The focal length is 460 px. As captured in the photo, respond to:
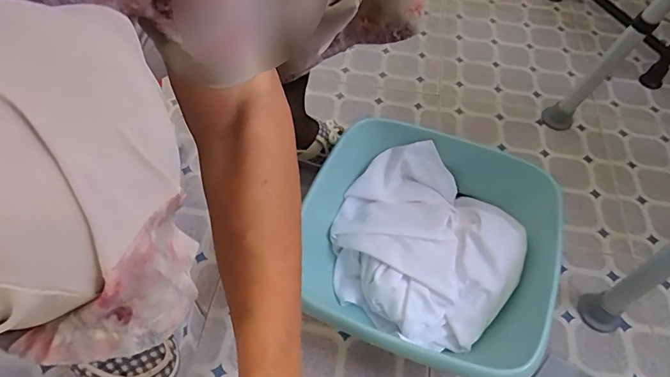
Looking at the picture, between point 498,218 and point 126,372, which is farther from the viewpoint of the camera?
point 498,218

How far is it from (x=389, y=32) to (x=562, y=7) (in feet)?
2.686

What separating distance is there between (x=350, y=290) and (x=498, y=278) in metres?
0.196

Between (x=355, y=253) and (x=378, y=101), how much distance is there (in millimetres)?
350

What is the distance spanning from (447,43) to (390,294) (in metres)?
0.651

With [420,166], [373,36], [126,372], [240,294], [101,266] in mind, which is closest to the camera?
[101,266]

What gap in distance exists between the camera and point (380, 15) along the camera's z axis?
55.9cm

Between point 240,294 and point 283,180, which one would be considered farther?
point 283,180

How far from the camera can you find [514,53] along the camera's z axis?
997 millimetres

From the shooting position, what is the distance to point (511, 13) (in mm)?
1093

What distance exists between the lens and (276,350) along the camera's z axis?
0.296 metres

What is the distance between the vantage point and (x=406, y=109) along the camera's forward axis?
872mm

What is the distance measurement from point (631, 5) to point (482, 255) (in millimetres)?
1022

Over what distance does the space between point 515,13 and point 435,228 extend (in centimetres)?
70.8

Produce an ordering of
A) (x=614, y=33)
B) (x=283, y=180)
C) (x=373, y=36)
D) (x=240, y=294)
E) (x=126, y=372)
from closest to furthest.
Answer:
(x=240, y=294) < (x=283, y=180) < (x=126, y=372) < (x=373, y=36) < (x=614, y=33)

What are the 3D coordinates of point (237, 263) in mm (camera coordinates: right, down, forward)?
(-66, 50, 310)

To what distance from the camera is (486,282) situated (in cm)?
60.0

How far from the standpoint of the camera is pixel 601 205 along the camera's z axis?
2.511 ft

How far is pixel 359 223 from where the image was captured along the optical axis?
0.650 metres

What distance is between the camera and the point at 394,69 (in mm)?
959

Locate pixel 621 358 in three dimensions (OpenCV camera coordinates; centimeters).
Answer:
(38.1, 22.6, 61.5)

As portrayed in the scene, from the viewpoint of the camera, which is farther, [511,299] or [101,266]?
[511,299]

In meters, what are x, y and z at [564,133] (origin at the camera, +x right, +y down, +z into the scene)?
(0.429, -0.102, 0.864)
